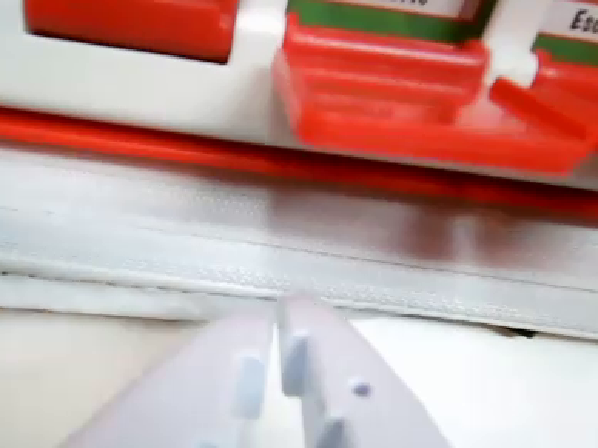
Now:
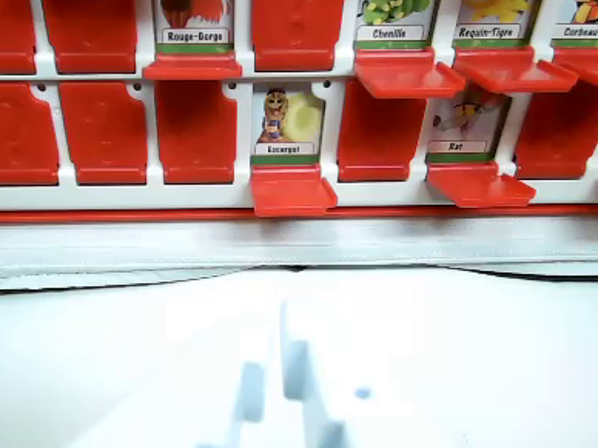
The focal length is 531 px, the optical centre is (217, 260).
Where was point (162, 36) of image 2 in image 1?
out of view
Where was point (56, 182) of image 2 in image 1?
out of view
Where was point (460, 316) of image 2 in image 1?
out of view
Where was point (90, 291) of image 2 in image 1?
[34, 318]
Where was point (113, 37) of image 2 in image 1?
out of view
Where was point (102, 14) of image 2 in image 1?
out of view
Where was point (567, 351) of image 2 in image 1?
out of view
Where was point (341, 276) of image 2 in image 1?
out of view
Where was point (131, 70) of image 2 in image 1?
out of view
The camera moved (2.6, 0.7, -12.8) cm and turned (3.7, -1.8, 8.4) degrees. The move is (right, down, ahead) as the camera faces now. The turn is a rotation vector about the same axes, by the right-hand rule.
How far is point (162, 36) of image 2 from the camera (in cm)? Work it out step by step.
In image 1: out of view, so can't triangulate
Estimated depth ≈ 17.6 cm
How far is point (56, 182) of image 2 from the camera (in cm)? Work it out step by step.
In image 1: out of view, so can't triangulate
Estimated depth ≈ 19.8 cm
